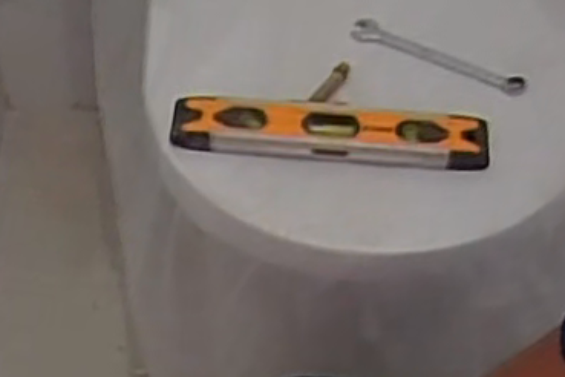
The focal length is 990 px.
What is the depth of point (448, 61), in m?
0.75
